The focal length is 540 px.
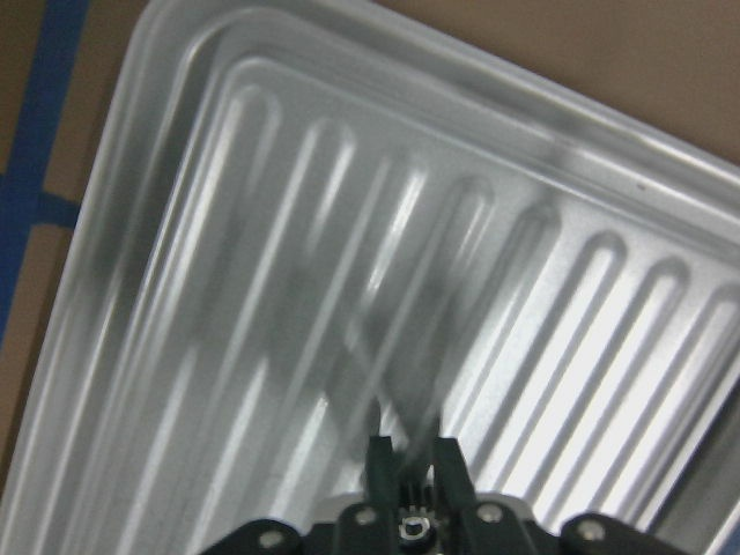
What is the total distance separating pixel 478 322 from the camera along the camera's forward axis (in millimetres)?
152

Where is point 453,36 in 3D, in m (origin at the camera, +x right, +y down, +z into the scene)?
(0.021, -0.061, 0.135)

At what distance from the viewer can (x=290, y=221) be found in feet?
0.47

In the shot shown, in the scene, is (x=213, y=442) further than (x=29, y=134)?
Yes

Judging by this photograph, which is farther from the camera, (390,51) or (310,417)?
(310,417)

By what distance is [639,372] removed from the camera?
157mm

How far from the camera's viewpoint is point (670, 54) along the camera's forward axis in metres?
0.14

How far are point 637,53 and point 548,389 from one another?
0.308 ft

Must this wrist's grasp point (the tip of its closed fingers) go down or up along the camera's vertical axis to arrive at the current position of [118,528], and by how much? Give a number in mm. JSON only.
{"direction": "down", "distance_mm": 20}

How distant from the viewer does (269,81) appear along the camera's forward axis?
0.14 metres

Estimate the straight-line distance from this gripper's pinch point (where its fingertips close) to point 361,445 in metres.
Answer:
0.02

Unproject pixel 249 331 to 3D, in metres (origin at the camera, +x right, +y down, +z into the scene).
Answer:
(-0.034, 0.015, 0.151)

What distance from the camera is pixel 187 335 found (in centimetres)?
15.1

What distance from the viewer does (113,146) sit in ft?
0.42

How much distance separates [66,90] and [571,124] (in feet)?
0.42

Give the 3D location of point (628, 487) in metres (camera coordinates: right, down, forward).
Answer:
(0.080, 0.065, 0.166)

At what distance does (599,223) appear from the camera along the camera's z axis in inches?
5.75

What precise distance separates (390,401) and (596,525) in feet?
0.22

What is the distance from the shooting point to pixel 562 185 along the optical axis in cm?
14.3

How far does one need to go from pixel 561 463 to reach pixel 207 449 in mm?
107

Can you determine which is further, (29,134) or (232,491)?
(232,491)

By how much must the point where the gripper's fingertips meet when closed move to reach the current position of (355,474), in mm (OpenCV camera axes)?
(-17, 2, 3)

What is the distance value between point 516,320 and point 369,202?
5.3 cm

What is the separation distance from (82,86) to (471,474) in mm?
153

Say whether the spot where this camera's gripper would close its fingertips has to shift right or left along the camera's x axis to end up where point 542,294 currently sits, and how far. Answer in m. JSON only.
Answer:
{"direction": "right", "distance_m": 0.036}
